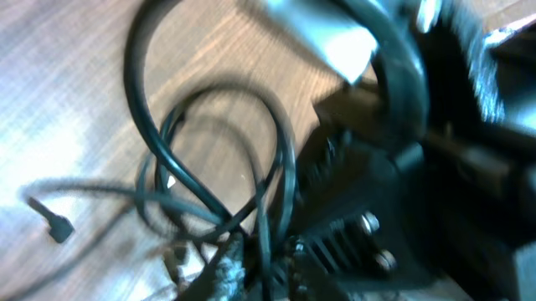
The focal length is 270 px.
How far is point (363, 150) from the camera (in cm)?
8.6
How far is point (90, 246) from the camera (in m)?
0.222
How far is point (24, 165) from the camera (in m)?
0.205
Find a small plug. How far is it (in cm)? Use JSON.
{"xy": [62, 228], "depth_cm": 21.2}
